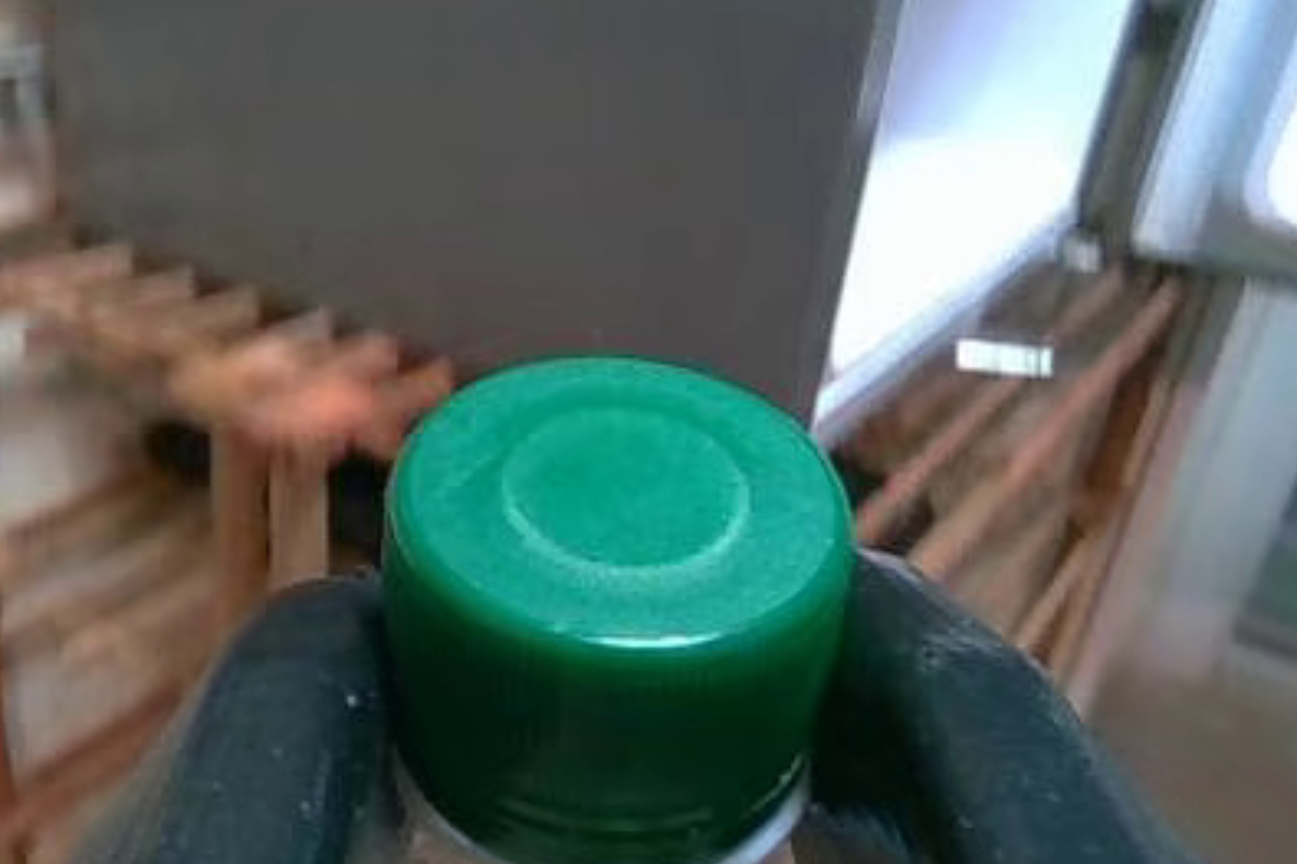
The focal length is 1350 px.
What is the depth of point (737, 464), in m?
0.083
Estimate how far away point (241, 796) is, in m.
0.068
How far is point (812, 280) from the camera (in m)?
0.451
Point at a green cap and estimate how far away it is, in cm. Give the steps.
Position in the image: (618, 533)
Opposite edges: (389, 620), (838, 620)
Apparent size = 838 - 389 = 449 px
Physical size ≈ 2.6 cm
Distance = focal length · physical size / apparent size = 1350 · 2.6 / 449 = 7.8 cm
